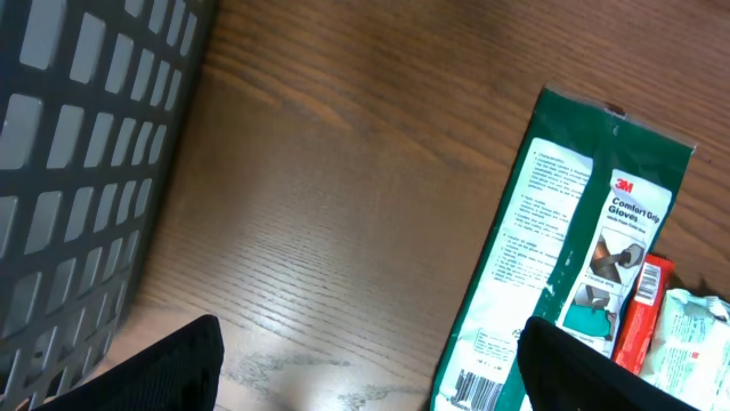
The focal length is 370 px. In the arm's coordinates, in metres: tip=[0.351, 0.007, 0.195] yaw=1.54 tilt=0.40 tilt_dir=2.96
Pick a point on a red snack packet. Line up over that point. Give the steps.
Red snack packet: pixel (642, 313)
Spot straight below the gripper: (350, 231)
Offset right in the picture ≈ 0.240 m
Offset up in the picture ≈ -0.067 m
Picture right, in the arm's axes = (cos(yaw), sin(yaw)) = (cos(1.54), sin(1.54)) = (0.031, 1.000)
Picture up, in the arm's axes = (-sin(yaw), cos(yaw)) = (-1.000, 0.031)
Move = offset right × picture right + offset up × picture up = 0.240 × (0.031, 1.000) + (-0.067) × (-1.000, 0.031) = (0.074, 0.238) m
New position = tip + move = (0.351, 0.007) + (0.074, 0.238) = (0.425, 0.245) m
Distance to move = √(0.074² + 0.238²) = 0.249 m
Lined up before moving (within 0.02 m)? 0.249 ≥ 0.02, so no
